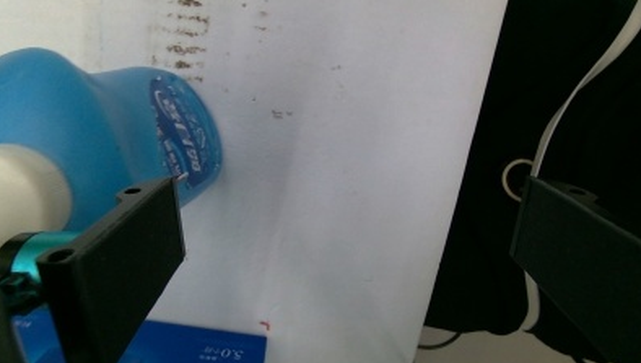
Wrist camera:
What is the depth value of the bottle @ [93, 134] in metres?
0.121 m.
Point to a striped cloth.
No striped cloth in this image.
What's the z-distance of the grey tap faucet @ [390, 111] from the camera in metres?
Not in view.
